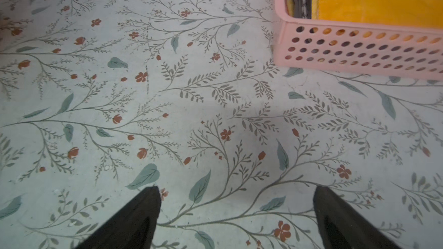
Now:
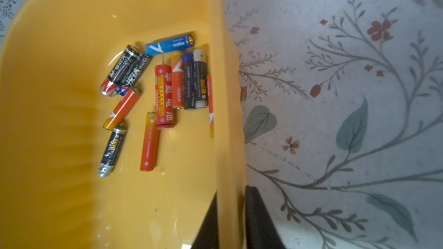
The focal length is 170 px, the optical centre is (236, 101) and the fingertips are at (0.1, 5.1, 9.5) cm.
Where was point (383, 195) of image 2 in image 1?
[204, 232]
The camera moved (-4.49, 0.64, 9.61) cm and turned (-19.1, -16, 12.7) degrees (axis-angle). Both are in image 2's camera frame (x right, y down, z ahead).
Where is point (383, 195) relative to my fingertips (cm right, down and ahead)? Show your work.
In image 1: (204, 232)
Lens distortion: small
Corrected for the turn = (204, 232) rotated by (19.1, 16, -12.7) degrees = (272, 157)
Disparity in x = 272 - 383 = -111 px
Pixels from centre = 272 - 236 = 36 px
Depth = (focal length * move right - pixels from centre * move ahead) / disparity = (170 * (-4.49) - 36 * 9.61) / (-111) = (-763.3 - 345.96) / (-111) = -1109.26 / (-111) = 10.0 cm
Right of the camera ~ 8.6 cm
Down from the camera ~ 5.2 cm
From the fingertips = (right, down, depth) - fingertips = (8.6, 5.2, 10.0) - (0.1, 5.1, 9.5) = (8.5, 0.1, 0.5) cm
Between the fingers? no
